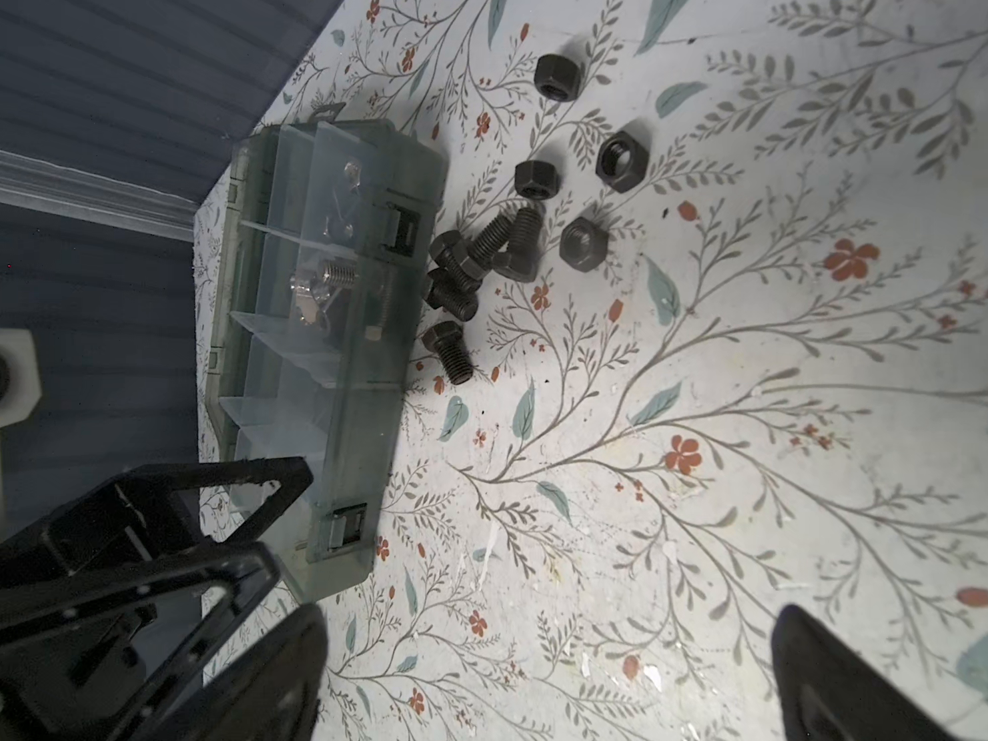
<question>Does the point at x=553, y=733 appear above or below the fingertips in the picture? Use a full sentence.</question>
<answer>The point at x=553, y=733 appears below the fingertips in the picture.</answer>
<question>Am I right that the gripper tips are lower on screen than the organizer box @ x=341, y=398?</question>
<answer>Yes.</answer>
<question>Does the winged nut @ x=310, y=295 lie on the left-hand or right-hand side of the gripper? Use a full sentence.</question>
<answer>To reach the winged nut @ x=310, y=295, the hand has to go left.</answer>
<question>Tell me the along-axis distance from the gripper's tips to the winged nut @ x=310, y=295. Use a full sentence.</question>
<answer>The approach depth from the fingertips to the winged nut @ x=310, y=295 is about 232 mm.</answer>
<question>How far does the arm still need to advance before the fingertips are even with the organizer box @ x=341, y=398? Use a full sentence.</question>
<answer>In the gripper's forward direction, the gap from the tips to the organizer box @ x=341, y=398 measures 184 mm.</answer>
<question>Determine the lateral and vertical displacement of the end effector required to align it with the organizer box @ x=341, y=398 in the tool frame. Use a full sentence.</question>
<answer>The alignment correction needed for the organizer box @ x=341, y=398 in the gripper frame is 128 mm to the left and 52 mm down.</answer>
